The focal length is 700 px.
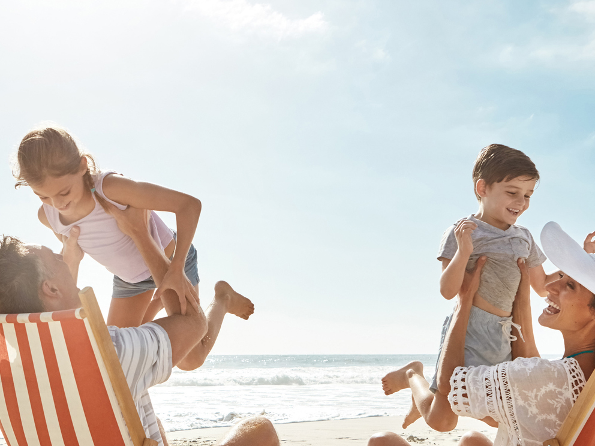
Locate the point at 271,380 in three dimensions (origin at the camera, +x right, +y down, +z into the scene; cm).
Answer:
(-78, 444, 1948)

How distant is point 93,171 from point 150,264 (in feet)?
1.96

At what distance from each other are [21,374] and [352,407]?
1231 centimetres

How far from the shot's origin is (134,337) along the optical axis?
7.15 feet

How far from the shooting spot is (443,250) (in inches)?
140

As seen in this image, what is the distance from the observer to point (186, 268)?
151 inches

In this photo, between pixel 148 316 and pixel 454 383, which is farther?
pixel 148 316

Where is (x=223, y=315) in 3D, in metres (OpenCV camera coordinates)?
(-0.33, 0.41, 3.05)

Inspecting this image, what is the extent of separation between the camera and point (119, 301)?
3936 mm

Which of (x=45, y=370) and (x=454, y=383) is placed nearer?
(x=45, y=370)

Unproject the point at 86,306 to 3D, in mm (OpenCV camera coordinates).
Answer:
(-608, 240, 1927)

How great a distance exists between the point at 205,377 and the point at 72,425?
63.8ft

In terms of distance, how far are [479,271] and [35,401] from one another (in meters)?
1.99

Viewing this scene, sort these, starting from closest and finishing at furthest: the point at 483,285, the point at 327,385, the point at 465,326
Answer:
the point at 465,326
the point at 483,285
the point at 327,385

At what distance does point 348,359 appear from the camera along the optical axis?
148 feet

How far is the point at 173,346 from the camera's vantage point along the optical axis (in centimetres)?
235

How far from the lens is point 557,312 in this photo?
97.7 inches

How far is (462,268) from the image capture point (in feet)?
10.5

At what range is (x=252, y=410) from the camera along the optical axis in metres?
13.0

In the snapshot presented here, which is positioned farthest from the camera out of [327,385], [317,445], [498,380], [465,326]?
[327,385]

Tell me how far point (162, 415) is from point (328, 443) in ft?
15.6

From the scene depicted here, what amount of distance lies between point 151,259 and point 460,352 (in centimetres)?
145
